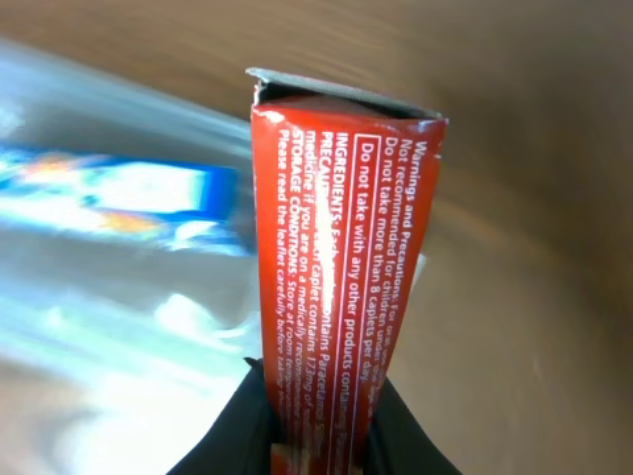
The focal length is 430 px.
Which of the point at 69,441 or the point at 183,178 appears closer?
the point at 183,178

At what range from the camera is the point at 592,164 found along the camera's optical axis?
29.0 cm

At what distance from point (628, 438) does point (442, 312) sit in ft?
0.47

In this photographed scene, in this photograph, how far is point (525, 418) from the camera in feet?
0.91

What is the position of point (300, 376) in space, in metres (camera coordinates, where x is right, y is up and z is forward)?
(-0.003, -0.022, 0.067)

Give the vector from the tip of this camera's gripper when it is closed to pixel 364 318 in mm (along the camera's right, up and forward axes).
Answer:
(7, 23, -33)

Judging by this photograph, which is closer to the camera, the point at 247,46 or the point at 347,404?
the point at 347,404

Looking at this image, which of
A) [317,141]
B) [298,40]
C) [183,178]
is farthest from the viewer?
[298,40]

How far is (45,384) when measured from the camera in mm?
289

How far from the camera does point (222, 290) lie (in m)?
0.29

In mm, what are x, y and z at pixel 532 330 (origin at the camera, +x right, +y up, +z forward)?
(143, -62, 282)

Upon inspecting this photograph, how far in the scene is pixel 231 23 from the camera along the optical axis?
30.8cm

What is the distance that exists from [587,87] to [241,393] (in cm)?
32.7

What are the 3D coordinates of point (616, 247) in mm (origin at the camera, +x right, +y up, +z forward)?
(201, -7, 285)

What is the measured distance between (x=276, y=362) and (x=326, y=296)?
15 mm

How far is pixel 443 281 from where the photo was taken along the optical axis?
0.29 m

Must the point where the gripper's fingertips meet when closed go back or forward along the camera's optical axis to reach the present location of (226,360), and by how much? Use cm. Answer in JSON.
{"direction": "forward", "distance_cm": 19.2}

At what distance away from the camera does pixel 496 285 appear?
28.5cm

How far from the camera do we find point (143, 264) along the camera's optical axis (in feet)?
0.97

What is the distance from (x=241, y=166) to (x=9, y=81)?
0.18 metres

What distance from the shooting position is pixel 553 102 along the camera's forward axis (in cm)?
29.5

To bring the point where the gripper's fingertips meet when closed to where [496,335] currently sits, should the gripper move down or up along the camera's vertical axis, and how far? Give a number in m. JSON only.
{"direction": "down", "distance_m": 0.031}

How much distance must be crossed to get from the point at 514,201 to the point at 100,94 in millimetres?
302

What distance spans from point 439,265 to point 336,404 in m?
0.23

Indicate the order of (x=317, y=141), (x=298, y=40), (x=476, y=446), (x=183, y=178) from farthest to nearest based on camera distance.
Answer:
1. (x=298, y=40)
2. (x=476, y=446)
3. (x=183, y=178)
4. (x=317, y=141)

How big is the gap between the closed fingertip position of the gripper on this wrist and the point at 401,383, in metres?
0.20

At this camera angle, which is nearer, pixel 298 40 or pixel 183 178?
pixel 183 178
